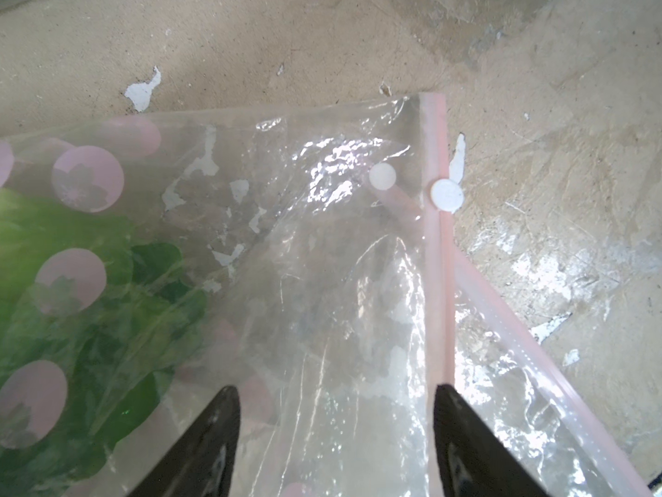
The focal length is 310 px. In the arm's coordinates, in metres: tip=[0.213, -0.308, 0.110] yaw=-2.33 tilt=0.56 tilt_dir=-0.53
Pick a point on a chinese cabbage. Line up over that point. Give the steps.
Chinese cabbage: at (16, 301)
Spot straight below the gripper: (361, 327)
Offset right in the picture ≈ -0.126 m
Offset up in the picture ≈ 0.027 m
Picture right, in the arm's axes = (cos(yaw), sin(yaw)) = (cos(-2.33), sin(-2.33)) = (-0.688, -0.725)
Picture up, in the arm's axes = (-sin(yaw), cos(yaw)) = (0.725, -0.688)
Move = offset right × picture right + offset up × picture up = -0.126 × (-0.688, -0.725) + 0.027 × (0.725, -0.688) = (0.106, 0.073) m
Goal = tip + move = (0.213, -0.308) + (0.106, 0.073) = (0.319, -0.235) m
Length of the move = √(0.106² + 0.073²) = 0.129 m
Lined up already (within 0.02 m)? 0.129 ≥ 0.02, so no
